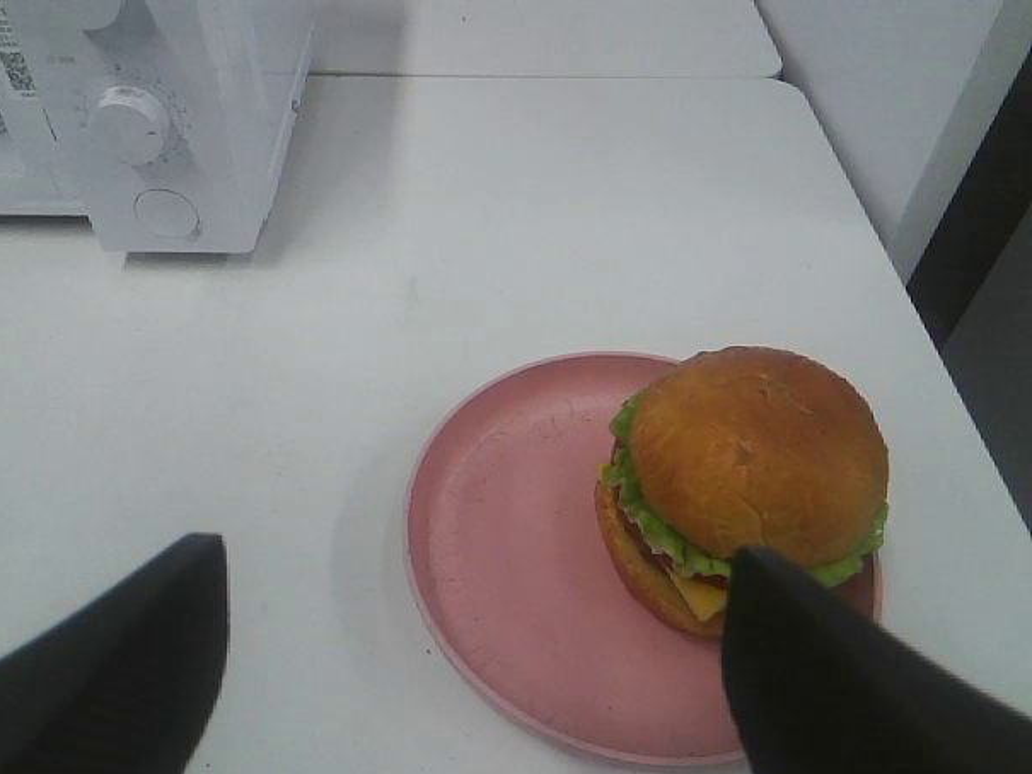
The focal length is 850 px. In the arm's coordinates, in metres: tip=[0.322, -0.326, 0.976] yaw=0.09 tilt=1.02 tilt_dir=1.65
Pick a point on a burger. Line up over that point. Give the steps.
Burger: at (746, 486)
Where the gripper would land: below the image
Gap right in the image ≈ 0.089 m
Gap up in the image ≈ 0.106 m
Image right, in the arm's axes = (cos(yaw), sin(yaw)) = (cos(0.09), sin(0.09)) = (0.996, 0.090)
Image up, in the arm's axes = (-sin(yaw), cos(yaw)) = (-0.090, 0.996)
Move = gap right * image right + gap up * image up = 0.089 * (0.996, 0.090) + 0.106 * (-0.090, 0.996) = (0.079, 0.114) m
Target = tip + move = (0.322, -0.326) + (0.079, 0.114) = (0.401, -0.212) m
Length of the move = sqrt(0.079^2 + 0.114^2) = 0.139 m
Lined up before the move (within 0.02 m)? 0.139 >= 0.02, so no
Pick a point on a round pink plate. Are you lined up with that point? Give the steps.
Round pink plate: at (521, 563)
Where the gripper would land: below the image
Gap right in the image ≈ 0.019 m
Gap up in the image ≈ 0.125 m
Image right, in the arm's axes = (cos(yaw), sin(yaw)) = (cos(0.09), sin(0.09)) = (0.996, 0.090)
Image up, in the arm's axes = (-sin(yaw), cos(yaw)) = (-0.090, 0.996)
Move = gap right * image right + gap up * image up = 0.019 * (0.996, 0.090) + 0.125 * (-0.090, 0.996) = (0.008, 0.126) m
Target = tip + move = (0.322, -0.326) + (0.008, 0.126) = (0.330, -0.200) m
Length of the move = sqrt(0.008^2 + 0.126^2) = 0.126 m
Lined up (within 0.02 m)? 0.126 >= 0.02, so no
